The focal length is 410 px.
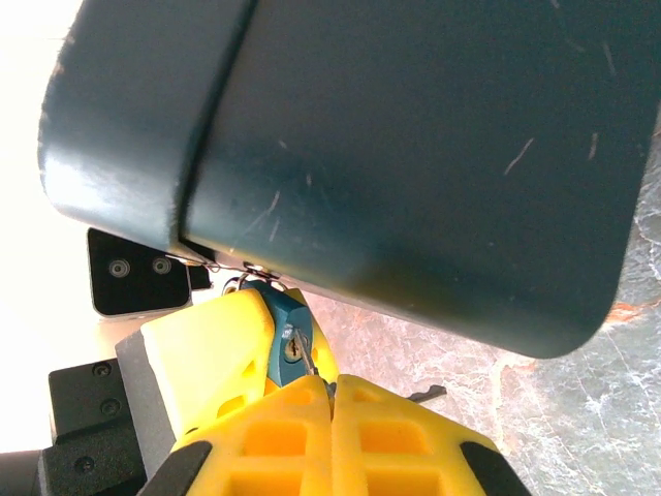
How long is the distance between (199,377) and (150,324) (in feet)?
0.07

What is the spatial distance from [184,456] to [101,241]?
0.484 feet

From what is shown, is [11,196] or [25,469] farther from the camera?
[11,196]

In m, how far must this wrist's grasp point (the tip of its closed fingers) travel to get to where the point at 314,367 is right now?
0.03

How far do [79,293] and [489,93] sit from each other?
28.91 inches

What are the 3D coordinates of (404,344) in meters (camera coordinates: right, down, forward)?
(0.047, 0.068, 0.273)

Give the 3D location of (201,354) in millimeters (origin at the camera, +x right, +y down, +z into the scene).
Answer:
(-35, 29, 106)

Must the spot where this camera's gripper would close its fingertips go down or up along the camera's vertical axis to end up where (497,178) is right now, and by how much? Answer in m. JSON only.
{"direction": "up", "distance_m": 0.045}

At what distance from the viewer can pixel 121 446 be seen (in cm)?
13.4

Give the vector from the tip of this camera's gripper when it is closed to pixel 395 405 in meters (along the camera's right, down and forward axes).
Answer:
(0.011, -0.005, -0.017)

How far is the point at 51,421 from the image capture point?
5.52 inches

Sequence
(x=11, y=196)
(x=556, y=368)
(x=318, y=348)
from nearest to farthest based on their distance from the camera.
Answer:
(x=318, y=348) < (x=556, y=368) < (x=11, y=196)

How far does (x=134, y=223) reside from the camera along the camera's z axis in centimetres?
6.1

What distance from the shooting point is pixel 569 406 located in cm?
15.3

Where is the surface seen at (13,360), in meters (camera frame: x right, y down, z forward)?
(-0.483, 0.174, 0.602)

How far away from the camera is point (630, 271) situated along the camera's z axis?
12.3cm

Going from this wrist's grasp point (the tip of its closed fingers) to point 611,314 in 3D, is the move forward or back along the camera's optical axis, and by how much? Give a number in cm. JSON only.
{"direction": "forward", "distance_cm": 3.7}

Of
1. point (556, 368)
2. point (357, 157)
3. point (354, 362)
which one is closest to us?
point (357, 157)

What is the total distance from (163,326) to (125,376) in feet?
0.12

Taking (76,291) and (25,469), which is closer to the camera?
(25,469)

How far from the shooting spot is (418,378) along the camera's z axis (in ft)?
0.86

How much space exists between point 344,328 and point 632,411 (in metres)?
0.27

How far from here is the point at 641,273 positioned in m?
0.12

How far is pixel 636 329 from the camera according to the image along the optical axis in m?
0.12

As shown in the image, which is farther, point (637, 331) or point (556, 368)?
point (556, 368)

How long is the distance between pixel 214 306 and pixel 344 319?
274mm

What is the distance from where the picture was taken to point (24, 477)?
6.69 inches
